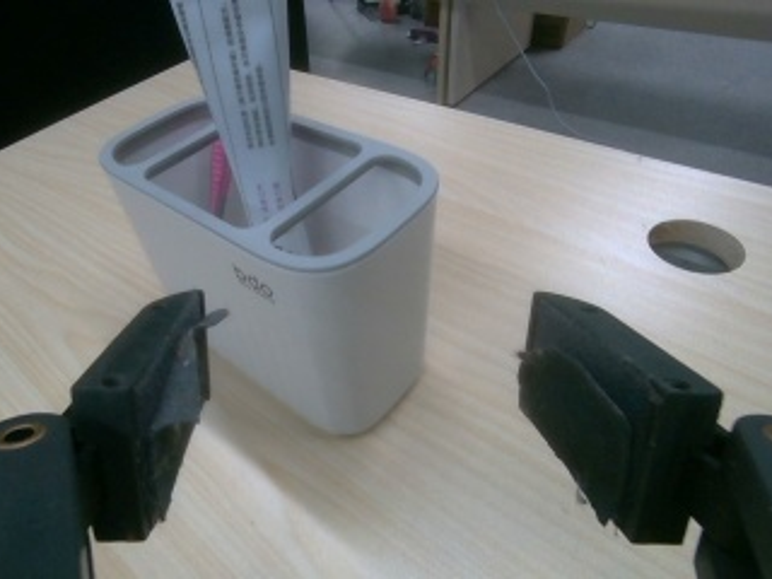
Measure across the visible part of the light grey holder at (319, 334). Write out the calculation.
Physical size ~ 13.5 cm
Edge pixels: (143, 248), (427, 292)
Size in the image = sqrt((427 - 143)**2 + (292 - 248)**2) = 287 px
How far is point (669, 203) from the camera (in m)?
0.342
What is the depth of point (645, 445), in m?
0.068
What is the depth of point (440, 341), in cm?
28.4
